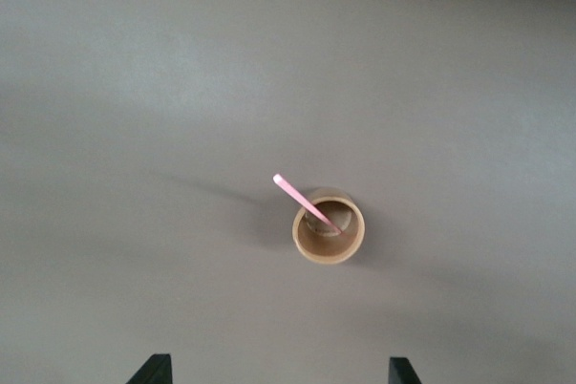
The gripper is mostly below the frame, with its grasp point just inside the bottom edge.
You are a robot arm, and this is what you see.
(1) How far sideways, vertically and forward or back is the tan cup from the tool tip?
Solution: It's 0.029 m right, 0.005 m up and 0.331 m forward.
